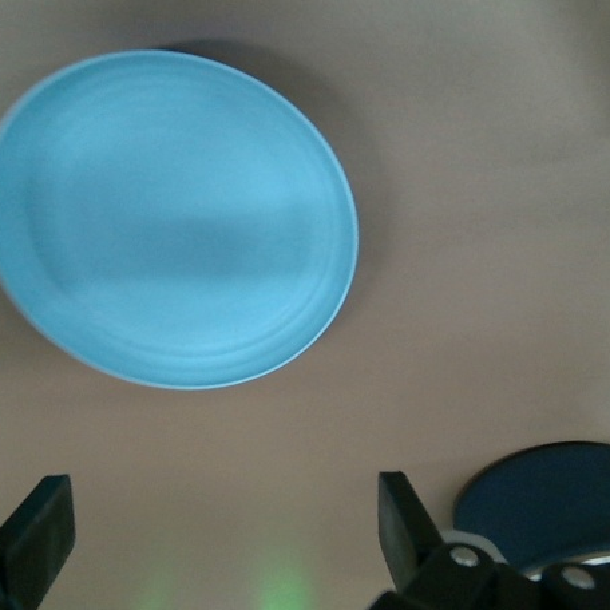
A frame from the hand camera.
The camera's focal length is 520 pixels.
The fingertips would draw even with the blue plate near (x=167, y=217) after a forward move of 6 in.
In the wrist camera view, aligning the jaws with the blue plate near (x=167, y=217) takes a move of 2 in to the left and 3 in up.
